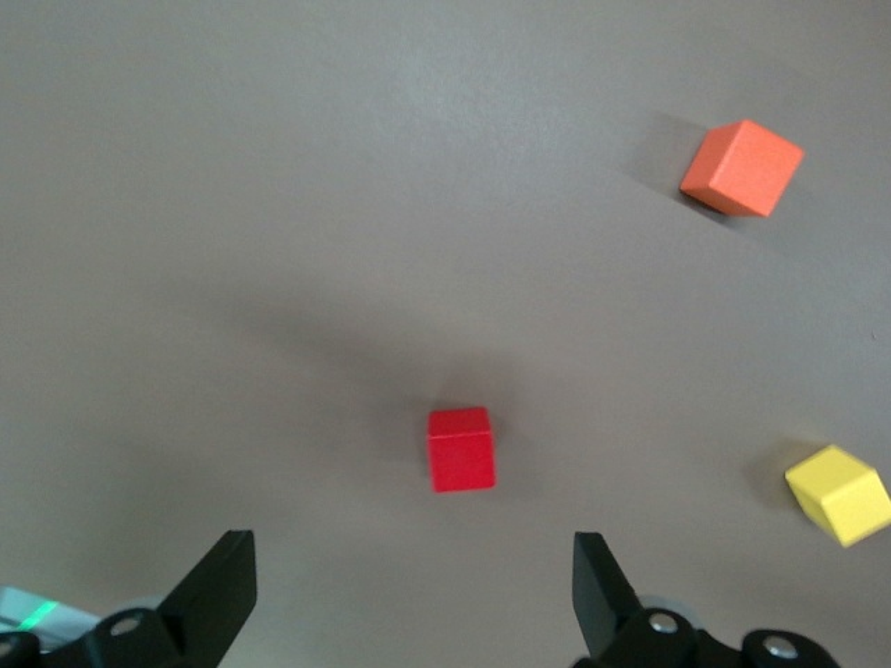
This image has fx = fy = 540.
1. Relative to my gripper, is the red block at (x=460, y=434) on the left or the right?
right
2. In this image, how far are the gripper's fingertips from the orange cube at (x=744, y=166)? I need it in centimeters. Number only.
33.7
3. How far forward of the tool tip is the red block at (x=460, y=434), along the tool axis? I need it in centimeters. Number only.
23.8
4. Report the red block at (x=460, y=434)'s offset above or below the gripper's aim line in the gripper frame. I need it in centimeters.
down: 3.0
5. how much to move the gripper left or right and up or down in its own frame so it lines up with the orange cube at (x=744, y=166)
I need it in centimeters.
right: 20.8 / up: 16.1
